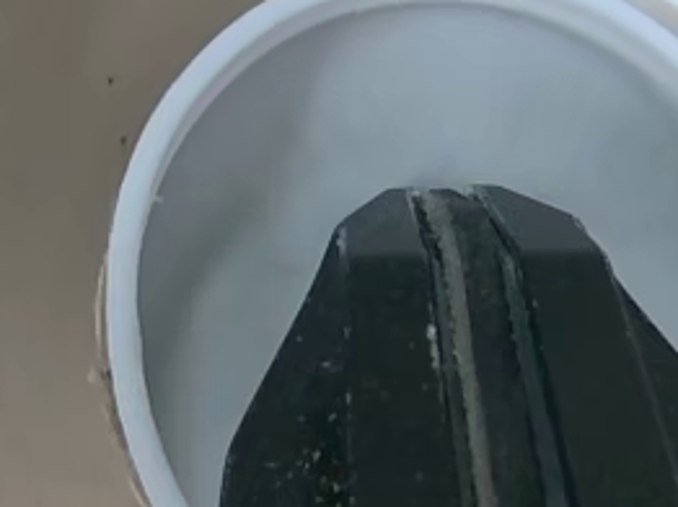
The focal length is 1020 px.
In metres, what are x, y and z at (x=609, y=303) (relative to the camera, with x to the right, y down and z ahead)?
(0.019, 0.003, 0.070)

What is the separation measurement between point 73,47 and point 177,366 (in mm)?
156

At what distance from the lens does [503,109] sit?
105mm

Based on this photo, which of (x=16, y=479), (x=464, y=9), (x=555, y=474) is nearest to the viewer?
(x=555, y=474)

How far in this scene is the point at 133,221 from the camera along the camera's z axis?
0.090m

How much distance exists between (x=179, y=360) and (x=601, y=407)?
1.85 inches

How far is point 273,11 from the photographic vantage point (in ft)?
0.305

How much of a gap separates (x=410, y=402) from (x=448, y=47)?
0.162ft

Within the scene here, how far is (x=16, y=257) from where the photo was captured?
22.6 centimetres

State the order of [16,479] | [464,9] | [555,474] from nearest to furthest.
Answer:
1. [555,474]
2. [464,9]
3. [16,479]

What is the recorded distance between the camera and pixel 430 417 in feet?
0.206

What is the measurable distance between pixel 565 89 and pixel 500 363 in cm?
4.5

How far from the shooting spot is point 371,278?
7.2 cm

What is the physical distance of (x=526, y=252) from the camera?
74 mm

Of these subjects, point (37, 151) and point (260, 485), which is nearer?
point (260, 485)

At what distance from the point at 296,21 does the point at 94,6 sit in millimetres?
157

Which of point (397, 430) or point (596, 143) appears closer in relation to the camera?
point (397, 430)

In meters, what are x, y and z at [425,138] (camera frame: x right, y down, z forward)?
(0.009, -0.012, 0.105)

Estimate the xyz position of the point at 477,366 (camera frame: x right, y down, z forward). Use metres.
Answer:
(0.009, 0.007, 0.067)

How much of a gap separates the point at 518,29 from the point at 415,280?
40mm

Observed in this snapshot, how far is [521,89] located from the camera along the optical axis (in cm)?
10.4

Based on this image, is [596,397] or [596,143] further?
[596,143]

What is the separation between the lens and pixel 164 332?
0.097 meters
